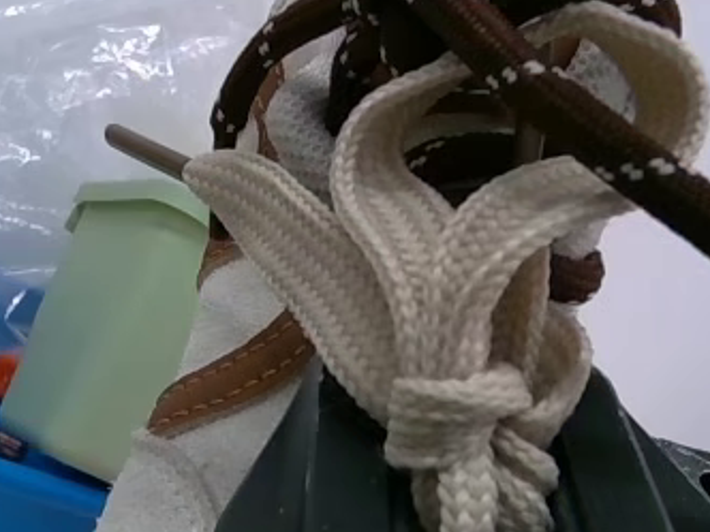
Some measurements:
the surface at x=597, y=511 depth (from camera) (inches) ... 2.3
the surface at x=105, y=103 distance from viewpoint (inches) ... 22.1
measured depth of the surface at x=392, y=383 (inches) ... 2.5
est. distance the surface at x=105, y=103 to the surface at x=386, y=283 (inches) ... 21.0
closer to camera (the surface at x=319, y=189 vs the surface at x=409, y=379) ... surface at x=409, y=379
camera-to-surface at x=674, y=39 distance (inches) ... 2.6
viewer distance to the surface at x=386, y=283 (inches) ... 2.5
